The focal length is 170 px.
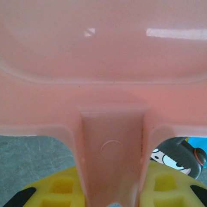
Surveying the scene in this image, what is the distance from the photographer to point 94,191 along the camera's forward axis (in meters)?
0.074

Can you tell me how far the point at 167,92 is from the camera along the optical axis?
0.213ft

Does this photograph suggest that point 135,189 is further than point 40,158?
No

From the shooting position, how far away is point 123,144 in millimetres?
64

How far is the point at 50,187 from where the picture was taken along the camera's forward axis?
65 mm

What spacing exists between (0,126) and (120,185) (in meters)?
0.052

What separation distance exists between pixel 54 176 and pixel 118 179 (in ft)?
0.089

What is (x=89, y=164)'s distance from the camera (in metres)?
0.069

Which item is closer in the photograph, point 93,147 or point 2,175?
point 93,147

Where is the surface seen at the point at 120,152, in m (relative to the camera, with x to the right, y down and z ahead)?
(0.007, 0.019, 0.066)

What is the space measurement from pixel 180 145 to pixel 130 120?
232 mm

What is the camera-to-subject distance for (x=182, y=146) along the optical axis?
0.257m

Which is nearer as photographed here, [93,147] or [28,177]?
[93,147]

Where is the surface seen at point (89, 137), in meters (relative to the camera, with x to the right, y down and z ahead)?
(-0.005, 0.012, 0.064)

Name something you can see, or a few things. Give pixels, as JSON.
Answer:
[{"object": "pink plastic dustpan", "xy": [113, 51]}]

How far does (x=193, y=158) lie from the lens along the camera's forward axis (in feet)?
0.851

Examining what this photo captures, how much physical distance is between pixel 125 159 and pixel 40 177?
0.335m

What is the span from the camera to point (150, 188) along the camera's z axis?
61 millimetres
